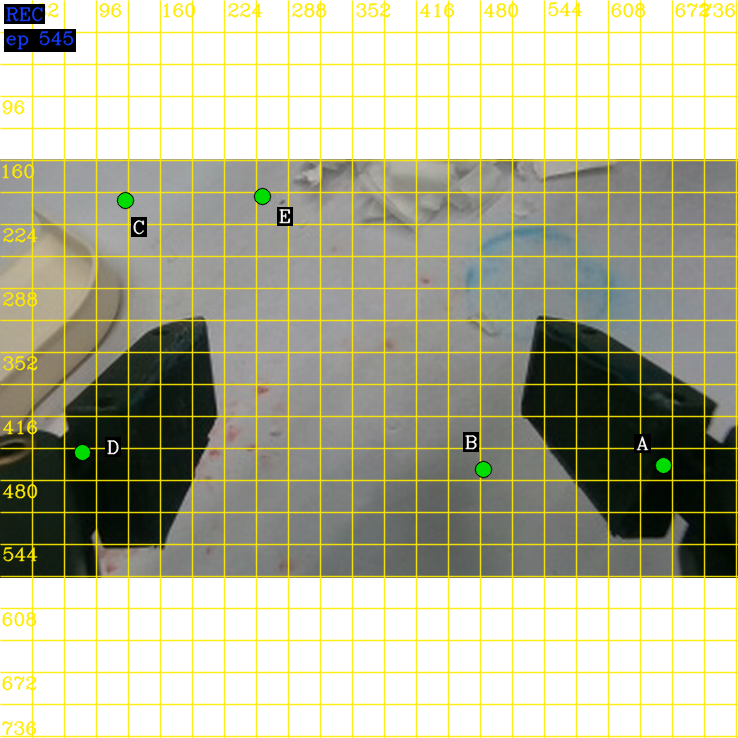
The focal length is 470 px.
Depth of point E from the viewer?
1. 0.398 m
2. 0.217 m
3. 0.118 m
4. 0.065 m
2
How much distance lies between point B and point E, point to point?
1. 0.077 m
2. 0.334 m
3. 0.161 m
3
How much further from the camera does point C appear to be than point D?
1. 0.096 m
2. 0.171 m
2
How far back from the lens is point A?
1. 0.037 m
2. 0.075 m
2
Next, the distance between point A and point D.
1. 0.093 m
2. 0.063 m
1
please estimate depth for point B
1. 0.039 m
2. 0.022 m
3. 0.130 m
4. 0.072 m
3
